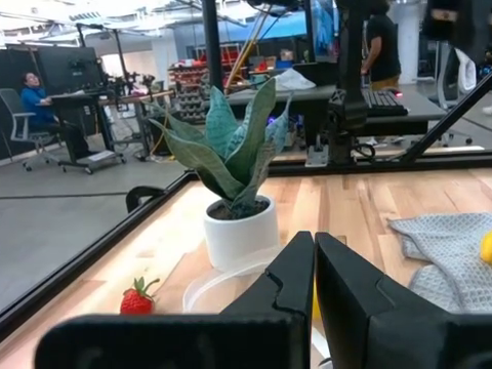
### Would a move to the left bring the gripper in line with the tupperware at (216, 290)?
Yep.

### How much should the hand move up or down, in its own frame, to line up with the tupperware at (216, 290), in centimeters?
17.2 centimetres down.

### Along the gripper's pointing direction, how far is the fingertip plane from the tupperware at (216, 290), in centimeters?
20.4 centimetres.

